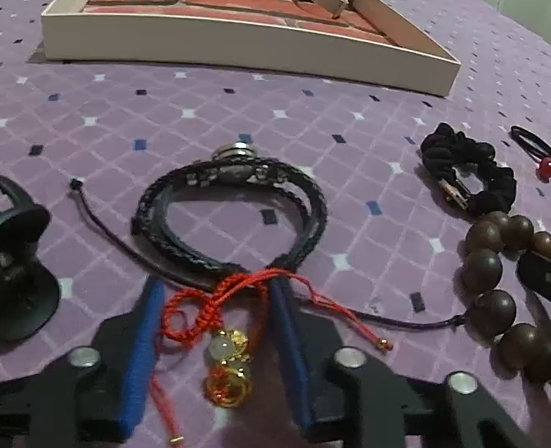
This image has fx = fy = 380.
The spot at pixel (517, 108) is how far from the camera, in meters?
The spot at pixel (517, 108) lies at roughly 0.351 meters from the camera.
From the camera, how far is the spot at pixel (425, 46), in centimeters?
The distance from the camera to the spot at pixel (425, 46) is 33.4 centimeters.
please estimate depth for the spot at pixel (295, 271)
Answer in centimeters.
Seen from the camera, the spot at pixel (295, 271) lies at a depth of 14.3 centimeters.
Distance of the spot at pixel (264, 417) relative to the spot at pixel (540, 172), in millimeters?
The Euclidean distance from the spot at pixel (540, 172) to the spot at pixel (264, 417) measures 271 millimeters.
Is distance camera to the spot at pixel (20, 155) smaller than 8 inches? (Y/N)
Y
